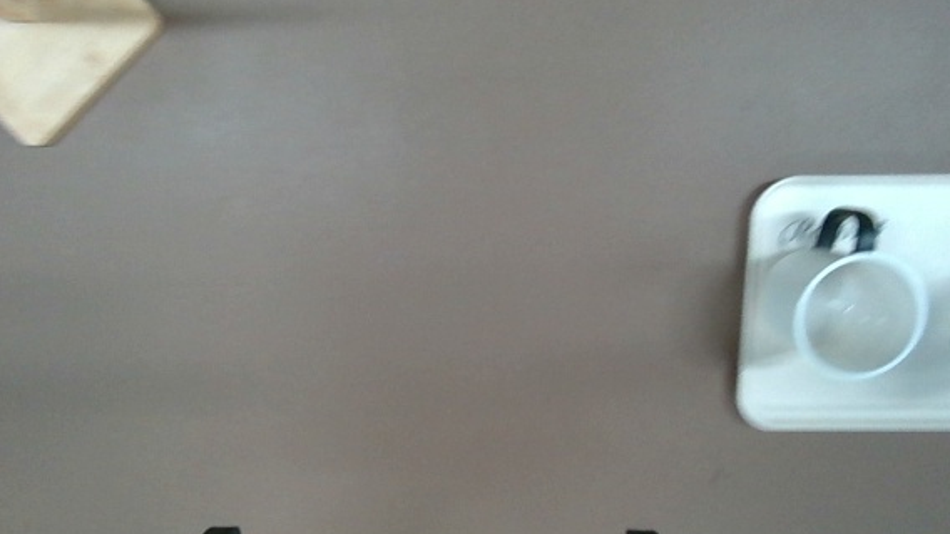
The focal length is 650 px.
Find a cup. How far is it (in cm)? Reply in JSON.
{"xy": [853, 312], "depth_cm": 56.5}
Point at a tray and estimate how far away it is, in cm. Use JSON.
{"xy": [942, 220], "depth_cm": 54.7}
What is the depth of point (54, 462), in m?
0.622
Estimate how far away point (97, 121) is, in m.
0.553
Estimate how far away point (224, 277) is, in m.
0.579
